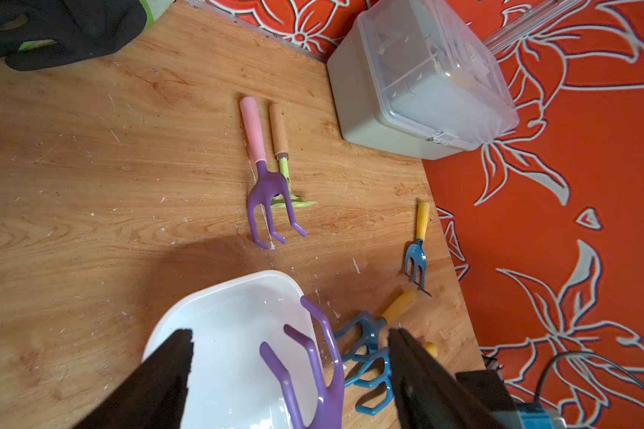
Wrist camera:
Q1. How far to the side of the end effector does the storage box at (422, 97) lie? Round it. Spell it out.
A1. Twenty-two centimetres to the right.

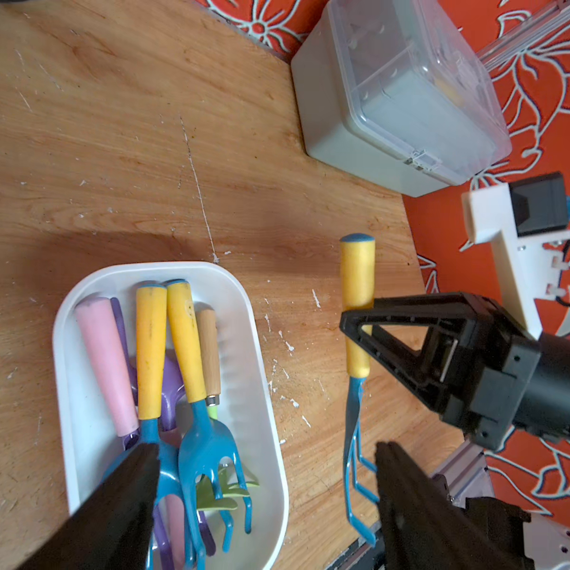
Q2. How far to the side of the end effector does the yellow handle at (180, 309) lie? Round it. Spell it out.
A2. Seven centimetres to the left.

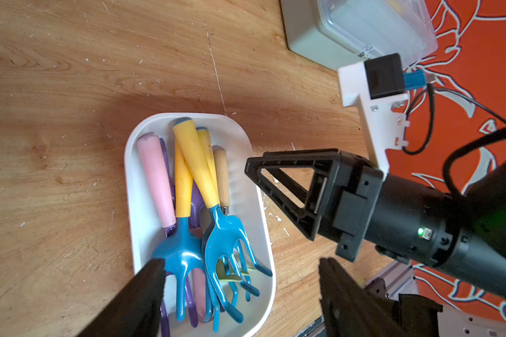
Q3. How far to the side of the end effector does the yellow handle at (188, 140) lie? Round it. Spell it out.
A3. Six centimetres to the left.

